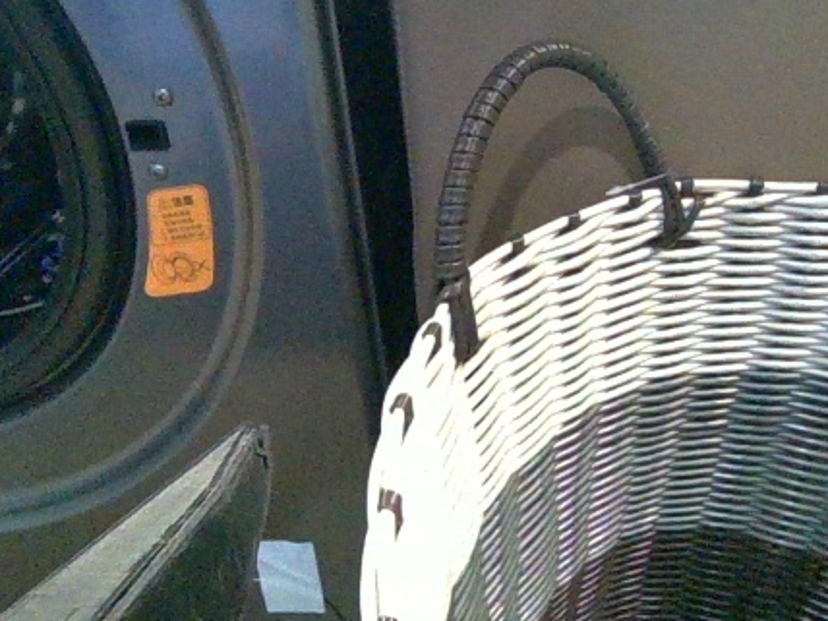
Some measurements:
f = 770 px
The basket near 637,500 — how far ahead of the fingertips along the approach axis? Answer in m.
Approx. 0.264 m.

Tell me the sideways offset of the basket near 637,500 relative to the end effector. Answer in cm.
I'd say 7.5 cm to the right.

